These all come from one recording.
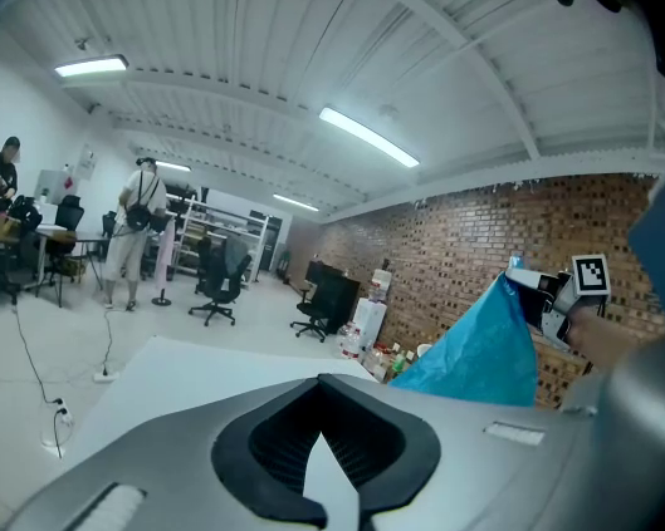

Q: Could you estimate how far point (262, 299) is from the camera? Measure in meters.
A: 3.96 m
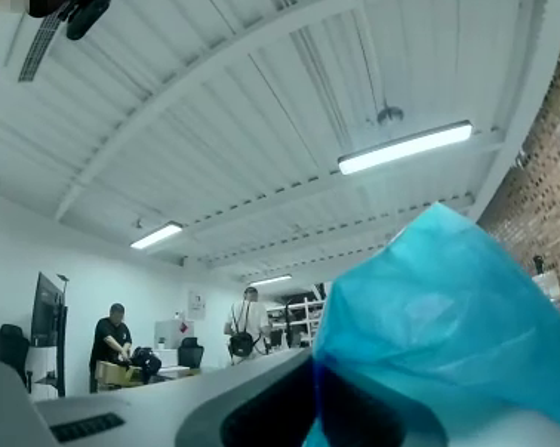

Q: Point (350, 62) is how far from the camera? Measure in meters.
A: 1.39 m
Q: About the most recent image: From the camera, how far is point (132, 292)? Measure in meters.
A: 3.48 m
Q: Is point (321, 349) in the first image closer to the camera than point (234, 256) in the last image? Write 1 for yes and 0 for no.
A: 1
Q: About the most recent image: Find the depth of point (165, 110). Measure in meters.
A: 1.75 m
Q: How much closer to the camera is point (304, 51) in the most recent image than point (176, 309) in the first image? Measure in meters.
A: 0.67 m
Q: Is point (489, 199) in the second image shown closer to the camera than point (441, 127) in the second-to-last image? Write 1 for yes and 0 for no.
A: 0
